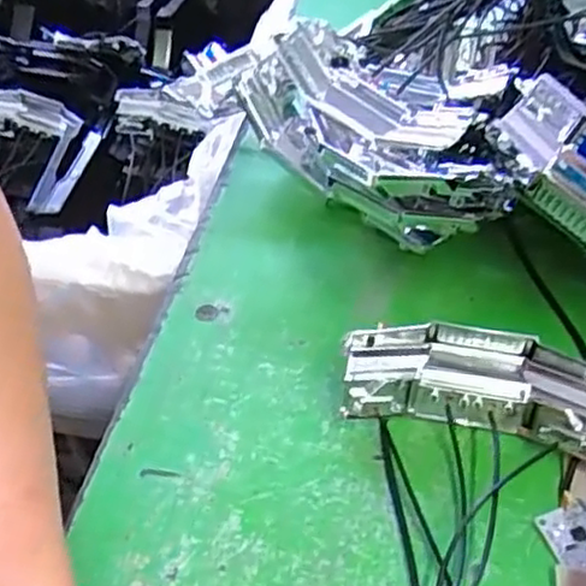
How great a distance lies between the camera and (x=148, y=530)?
27.4 cm

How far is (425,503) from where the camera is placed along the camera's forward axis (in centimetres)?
27.8

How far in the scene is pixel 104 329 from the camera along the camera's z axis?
1.389 feet

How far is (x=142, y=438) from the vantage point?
0.982 feet

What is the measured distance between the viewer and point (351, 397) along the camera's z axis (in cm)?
29.6

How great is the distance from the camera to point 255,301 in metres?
0.35

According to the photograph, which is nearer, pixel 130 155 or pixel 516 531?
pixel 516 531

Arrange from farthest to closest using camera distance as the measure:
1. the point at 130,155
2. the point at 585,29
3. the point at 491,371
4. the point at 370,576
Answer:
the point at 130,155 > the point at 585,29 > the point at 491,371 > the point at 370,576

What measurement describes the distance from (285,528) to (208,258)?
0.455 feet

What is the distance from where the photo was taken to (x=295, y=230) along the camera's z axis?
1.238 feet

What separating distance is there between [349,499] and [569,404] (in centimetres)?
8.8

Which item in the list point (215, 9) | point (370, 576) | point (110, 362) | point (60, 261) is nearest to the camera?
point (370, 576)

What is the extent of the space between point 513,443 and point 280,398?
9.1 centimetres

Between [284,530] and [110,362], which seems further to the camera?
[110,362]

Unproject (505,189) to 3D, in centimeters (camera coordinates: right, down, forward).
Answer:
(8.3, -4.0, 30.9)

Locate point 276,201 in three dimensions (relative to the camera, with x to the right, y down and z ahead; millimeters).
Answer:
(-8, -44, 388)

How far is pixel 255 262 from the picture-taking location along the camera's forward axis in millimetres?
363

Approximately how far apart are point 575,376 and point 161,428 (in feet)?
0.52

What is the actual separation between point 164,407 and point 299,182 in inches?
5.46

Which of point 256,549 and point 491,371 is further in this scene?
point 491,371

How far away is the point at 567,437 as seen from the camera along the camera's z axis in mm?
285

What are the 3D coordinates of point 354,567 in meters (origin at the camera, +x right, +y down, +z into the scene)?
(0.021, 0.093, 0.263)

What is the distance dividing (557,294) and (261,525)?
0.558ft
